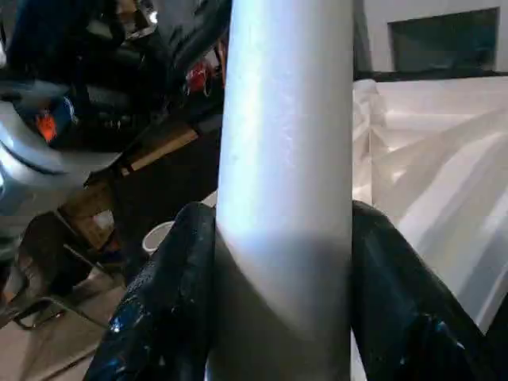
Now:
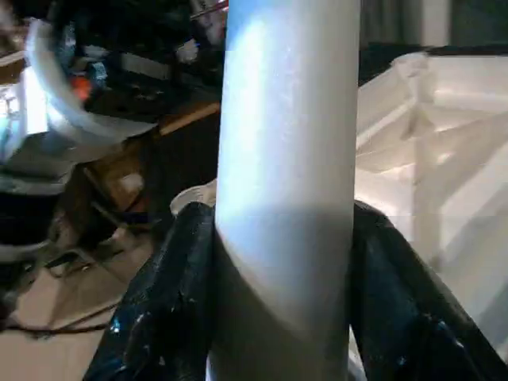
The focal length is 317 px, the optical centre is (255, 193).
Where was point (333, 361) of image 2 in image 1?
on the gripper
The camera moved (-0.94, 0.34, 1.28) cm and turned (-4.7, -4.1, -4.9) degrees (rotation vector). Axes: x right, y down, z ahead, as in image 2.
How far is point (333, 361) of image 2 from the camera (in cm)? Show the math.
Same point in image 1: it moves with the camera, so can't triangulate
Depth by eye: about 8.2 cm
